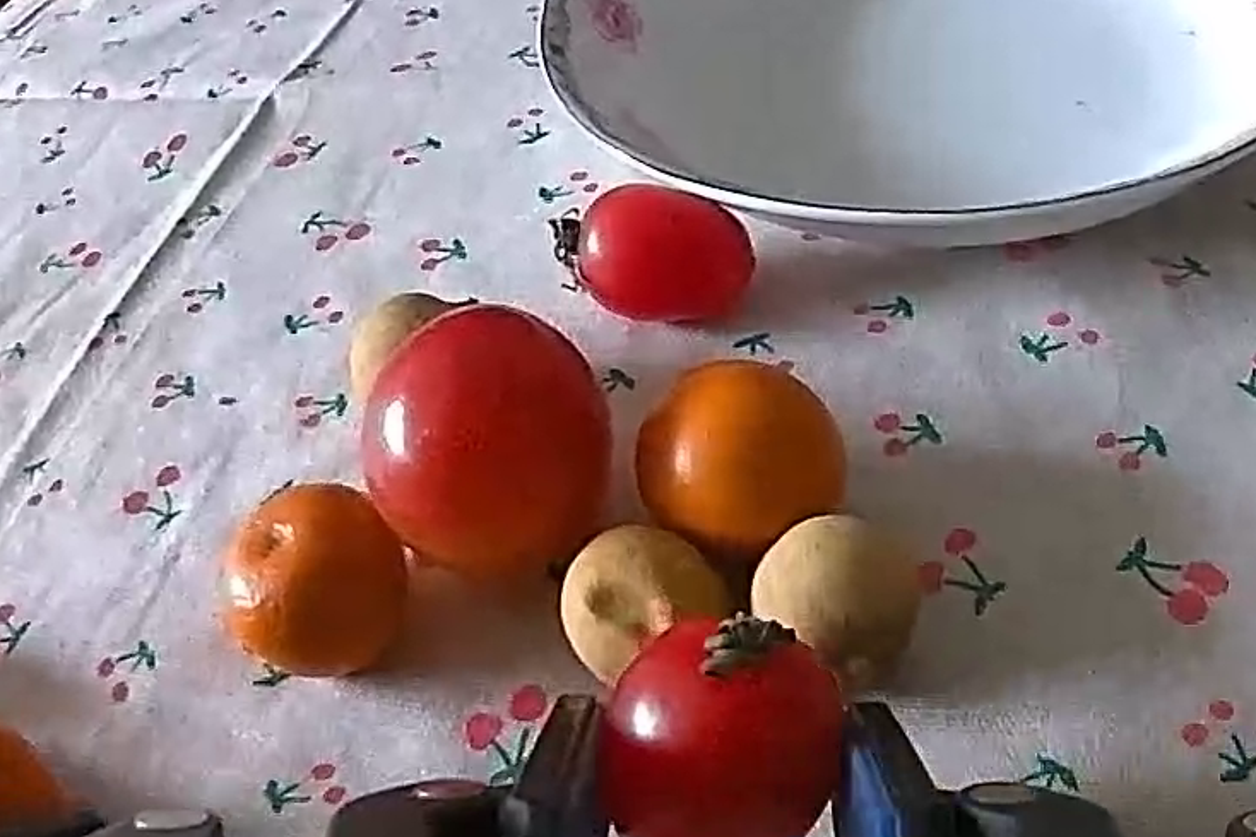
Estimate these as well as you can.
### A scan reads the image's pixels row by row starting from the top. Which does it reach first, the small tomato at (x=664, y=254) or the red tomato at (x=724, y=750)? Format: JSON
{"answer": "the small tomato"}

### Poking the white flowered bowl at (x=947, y=45) so it moves away from the image's vertical centre line: right or left side? Format: JSON
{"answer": "left"}

